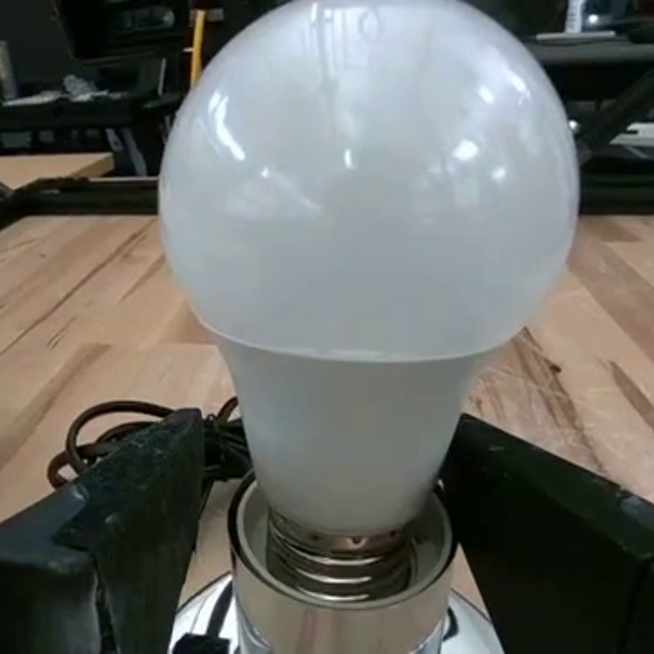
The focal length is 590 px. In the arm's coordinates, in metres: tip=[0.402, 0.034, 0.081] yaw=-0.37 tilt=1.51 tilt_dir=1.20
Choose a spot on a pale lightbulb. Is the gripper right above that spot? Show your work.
Pale lightbulb: at (369, 200)
Going straight down, the gripper lands: below the image
Gap right in the image: about 0.004 m
Gap up in the image: about -0.034 m, ignoring height (the point only appears above the landing spot because of the viewpoint)
Image right, in the arm's axes = (cos(yaw), sin(yaw)) = (cos(-0.37), sin(-0.37)) = (0.932, -0.362)
Image up, in the arm's axes = (-sin(yaw), cos(yaw)) = (0.362, 0.932)
Move = gap right * image right + gap up * image up = 0.004 * (0.932, -0.362) + (-0.034) * (0.362, 0.932) = (-0.009, -0.033) m
Goal = tip + move = (0.402, 0.034) + (-0.009, -0.033) = (0.393, 0.001) m
Distance to move = sqrt((-0.009)^2 + (-0.033)^2) = 0.034 m
Lined up (within 0.02 m)? 0.034 >= 0.02, so no
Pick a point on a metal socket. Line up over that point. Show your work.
Metal socket: at (333, 624)
Going straight down, the gripper lands: below the image
Gap right in the image: about 0.002 m
Gap up in the image: about -0.031 m, ignoring height (the point only appears above the landing spot because of the viewpoint)
Image right, in the arm's axes = (cos(yaw), sin(yaw)) = (cos(-0.37), sin(-0.37)) = (0.932, -0.362)
Image up, in the arm's axes = (-sin(yaw), cos(yaw)) = (0.362, 0.932)
Move = gap right * image right + gap up * image up = 0.002 * (0.932, -0.362) + (-0.031) * (0.362, 0.932) = (-0.009, -0.030) m
Goal = tip + move = (0.402, 0.034) + (-0.009, -0.030) = (0.393, 0.004) m
Distance to move = sqrt((-0.009)^2 + (-0.030)^2) = 0.031 m
Lined up before moving (within 0.02 m)? 0.031 >= 0.02, so no
